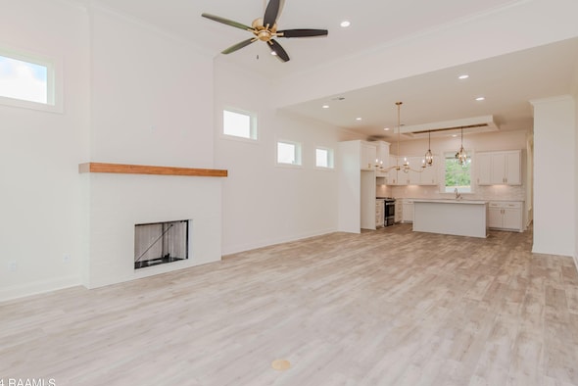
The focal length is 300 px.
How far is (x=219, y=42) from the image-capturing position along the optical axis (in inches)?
193

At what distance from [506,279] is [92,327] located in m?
5.10

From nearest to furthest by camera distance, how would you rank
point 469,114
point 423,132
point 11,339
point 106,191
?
point 11,339, point 106,191, point 469,114, point 423,132

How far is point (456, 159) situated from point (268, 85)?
7121mm

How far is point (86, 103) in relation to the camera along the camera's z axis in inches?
156

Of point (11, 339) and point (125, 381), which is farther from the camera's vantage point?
point (11, 339)

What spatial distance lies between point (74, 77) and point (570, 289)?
6.90 metres

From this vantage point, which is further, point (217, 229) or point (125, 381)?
point (217, 229)

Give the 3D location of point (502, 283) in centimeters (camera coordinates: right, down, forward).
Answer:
(286, 122, 411)

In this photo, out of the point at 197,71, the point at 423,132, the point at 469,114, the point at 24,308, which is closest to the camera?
the point at 24,308

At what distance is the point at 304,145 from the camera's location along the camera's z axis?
770cm

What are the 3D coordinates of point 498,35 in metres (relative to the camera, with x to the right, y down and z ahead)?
(2.72, -2.05, 3.99)

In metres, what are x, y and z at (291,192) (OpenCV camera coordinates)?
(0.05, -0.01, 7.30)

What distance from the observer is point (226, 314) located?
9.92 feet

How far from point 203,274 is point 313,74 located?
4.21 meters

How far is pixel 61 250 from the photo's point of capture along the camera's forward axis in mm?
3781

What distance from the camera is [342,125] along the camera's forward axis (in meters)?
8.75

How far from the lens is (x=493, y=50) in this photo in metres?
4.02

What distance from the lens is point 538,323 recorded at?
9.51 feet

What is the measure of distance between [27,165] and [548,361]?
5.41m

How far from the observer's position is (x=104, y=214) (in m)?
3.89

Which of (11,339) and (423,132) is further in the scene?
(423,132)

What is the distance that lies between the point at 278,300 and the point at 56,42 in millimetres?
4216
